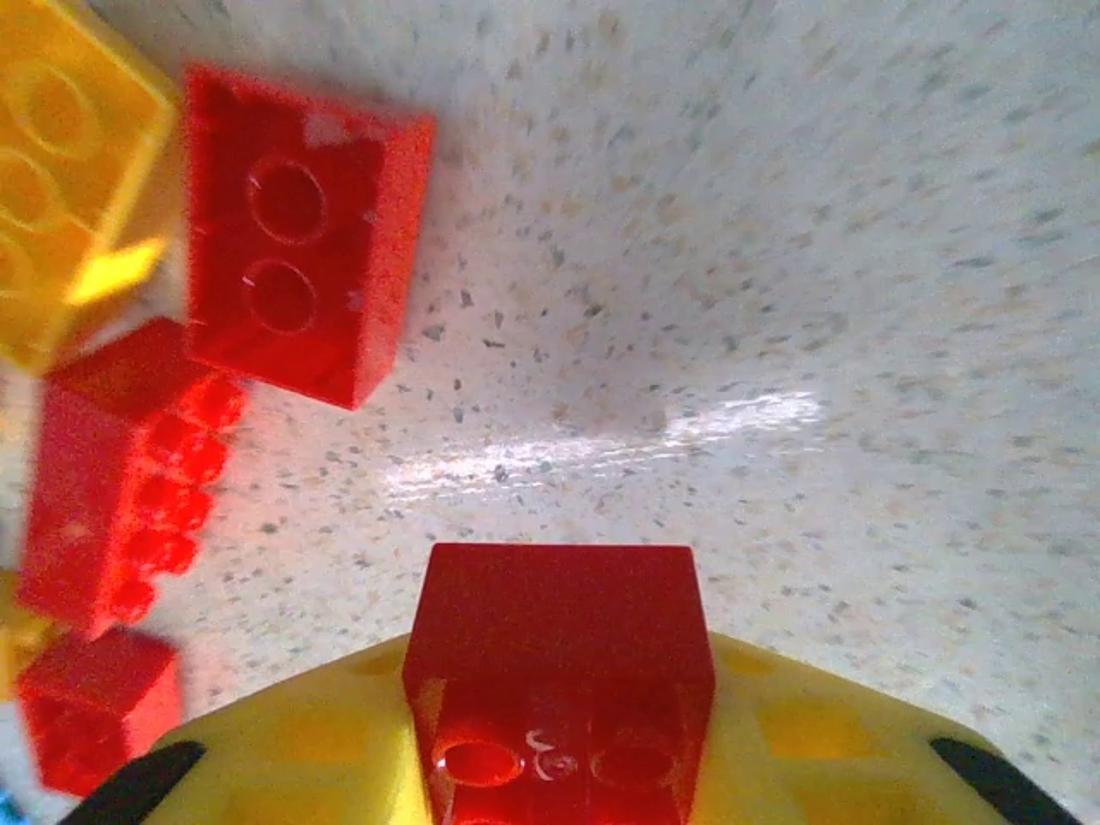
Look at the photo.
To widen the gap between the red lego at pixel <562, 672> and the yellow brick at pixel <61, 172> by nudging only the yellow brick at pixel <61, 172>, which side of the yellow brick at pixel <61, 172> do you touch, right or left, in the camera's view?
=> Right
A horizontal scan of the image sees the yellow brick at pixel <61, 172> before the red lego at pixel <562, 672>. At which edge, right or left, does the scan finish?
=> Right
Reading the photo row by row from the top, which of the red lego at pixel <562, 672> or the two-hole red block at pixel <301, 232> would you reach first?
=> The two-hole red block
